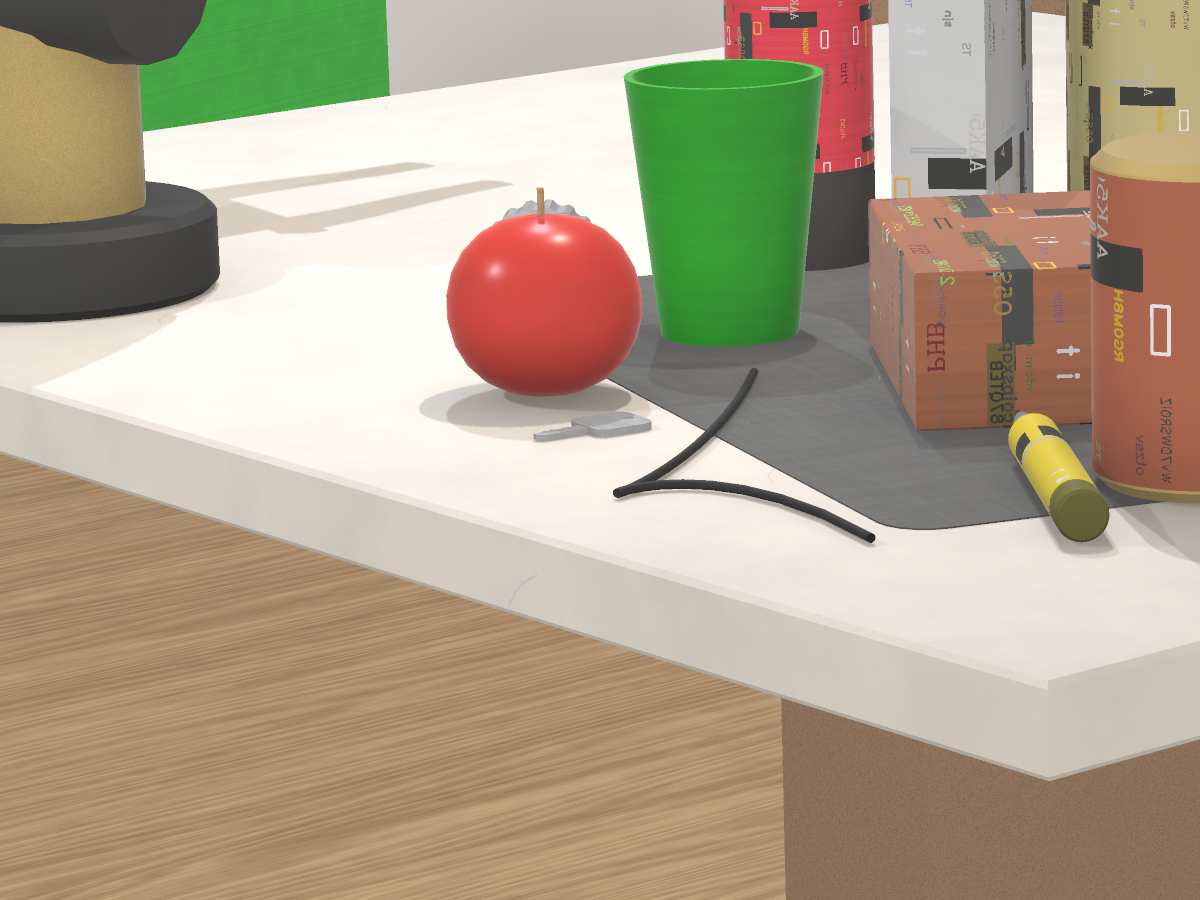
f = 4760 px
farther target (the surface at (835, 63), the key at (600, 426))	the surface at (835, 63)
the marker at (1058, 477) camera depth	1.5 meters
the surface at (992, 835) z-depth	3.1 meters
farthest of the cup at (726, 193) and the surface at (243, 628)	the surface at (243, 628)
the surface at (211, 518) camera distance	1.7 meters
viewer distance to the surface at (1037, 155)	2.2 meters
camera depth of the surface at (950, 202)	1.8 meters
